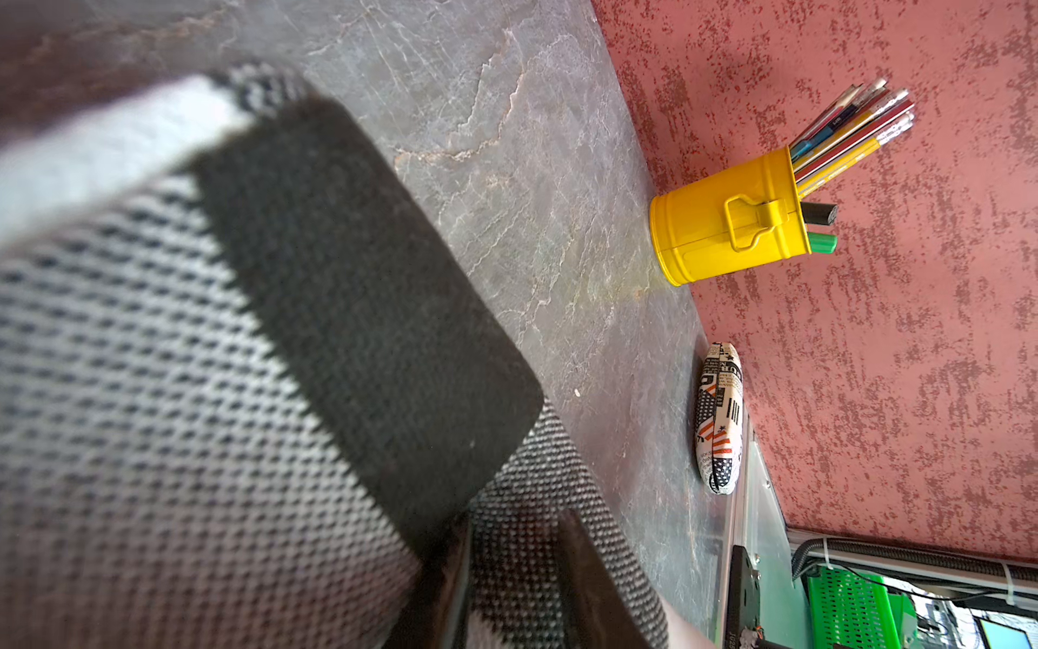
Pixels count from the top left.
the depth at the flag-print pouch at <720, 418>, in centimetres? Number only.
33.7
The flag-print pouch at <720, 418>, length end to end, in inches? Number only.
5.9
